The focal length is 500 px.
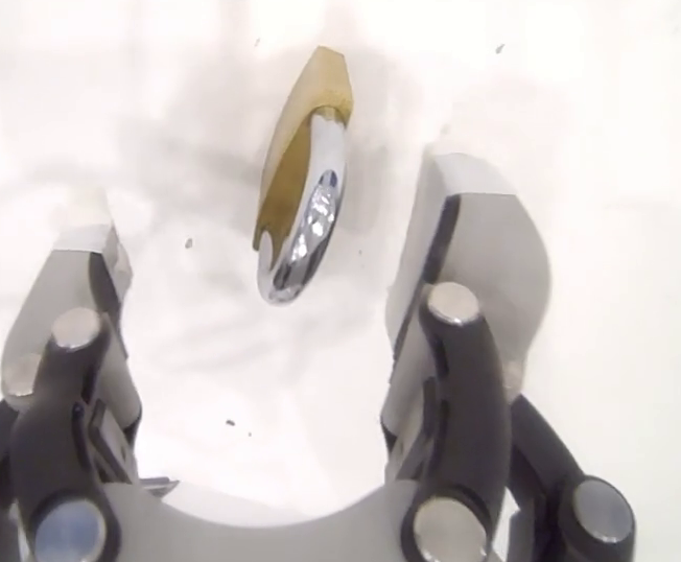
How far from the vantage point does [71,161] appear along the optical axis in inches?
5.45

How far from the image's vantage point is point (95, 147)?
13.6 centimetres

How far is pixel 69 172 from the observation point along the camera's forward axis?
14.1cm

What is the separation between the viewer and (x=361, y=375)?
207 millimetres

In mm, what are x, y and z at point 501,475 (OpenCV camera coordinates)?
(20, 25, 71)

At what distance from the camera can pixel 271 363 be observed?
20.0 cm

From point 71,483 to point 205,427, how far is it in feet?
0.545

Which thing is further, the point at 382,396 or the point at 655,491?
the point at 655,491

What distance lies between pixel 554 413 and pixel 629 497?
88 millimetres

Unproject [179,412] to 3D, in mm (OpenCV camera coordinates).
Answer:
(-69, 56, 218)

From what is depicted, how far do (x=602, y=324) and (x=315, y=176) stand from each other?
0.490 ft

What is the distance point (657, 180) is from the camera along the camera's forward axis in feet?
0.515

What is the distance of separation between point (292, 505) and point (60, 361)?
0.697 feet

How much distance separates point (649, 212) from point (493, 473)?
13.0 cm

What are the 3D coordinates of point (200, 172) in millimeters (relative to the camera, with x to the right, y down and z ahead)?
(-42, -32, 145)

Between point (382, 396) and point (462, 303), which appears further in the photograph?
point (382, 396)

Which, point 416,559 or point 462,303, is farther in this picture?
point 462,303

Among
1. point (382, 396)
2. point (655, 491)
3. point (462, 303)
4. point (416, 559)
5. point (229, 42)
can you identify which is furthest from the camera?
point (655, 491)

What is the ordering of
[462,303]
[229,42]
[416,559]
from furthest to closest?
[229,42], [462,303], [416,559]

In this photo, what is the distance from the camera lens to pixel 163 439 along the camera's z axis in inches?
9.06

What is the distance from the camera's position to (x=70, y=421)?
7.2 cm

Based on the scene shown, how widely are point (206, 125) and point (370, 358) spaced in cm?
11.0

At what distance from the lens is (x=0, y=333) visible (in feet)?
0.604
